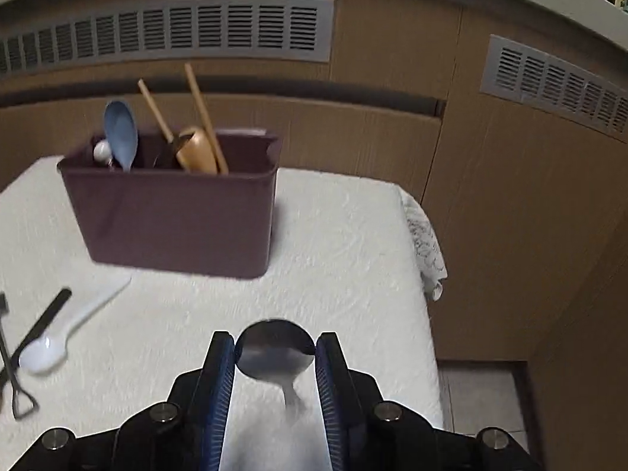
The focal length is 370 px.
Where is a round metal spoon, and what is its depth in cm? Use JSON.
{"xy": [274, 352], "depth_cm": 13.5}
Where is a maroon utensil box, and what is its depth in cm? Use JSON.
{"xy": [179, 221], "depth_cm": 28.7}
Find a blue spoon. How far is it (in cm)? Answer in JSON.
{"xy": [119, 119], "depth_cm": 30.8}
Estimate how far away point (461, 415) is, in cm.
71.9
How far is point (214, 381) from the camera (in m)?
0.091
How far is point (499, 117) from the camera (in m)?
0.387
